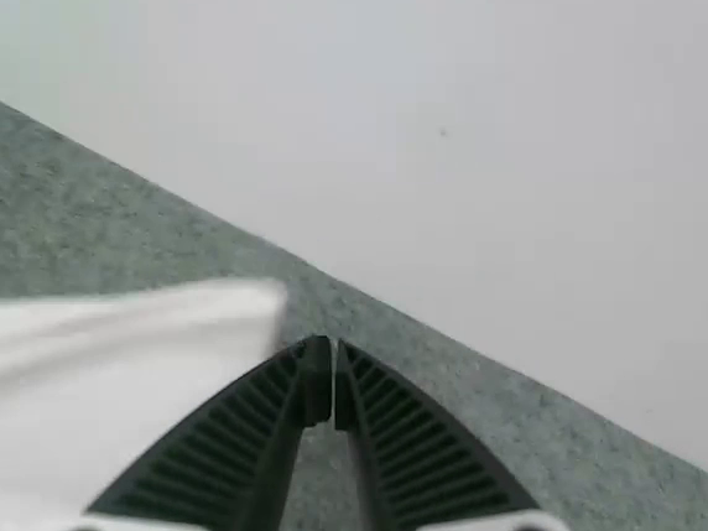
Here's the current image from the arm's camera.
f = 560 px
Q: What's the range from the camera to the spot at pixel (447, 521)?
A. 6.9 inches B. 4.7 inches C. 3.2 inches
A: C
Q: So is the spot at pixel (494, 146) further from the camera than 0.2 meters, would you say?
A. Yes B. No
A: A
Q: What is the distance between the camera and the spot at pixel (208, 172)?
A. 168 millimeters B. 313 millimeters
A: B
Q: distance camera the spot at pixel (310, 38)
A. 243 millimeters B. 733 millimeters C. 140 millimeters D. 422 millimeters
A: A
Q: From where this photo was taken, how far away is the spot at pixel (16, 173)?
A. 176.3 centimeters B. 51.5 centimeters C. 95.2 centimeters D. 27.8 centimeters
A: D
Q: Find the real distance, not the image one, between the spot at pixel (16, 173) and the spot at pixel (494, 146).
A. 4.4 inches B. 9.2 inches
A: B
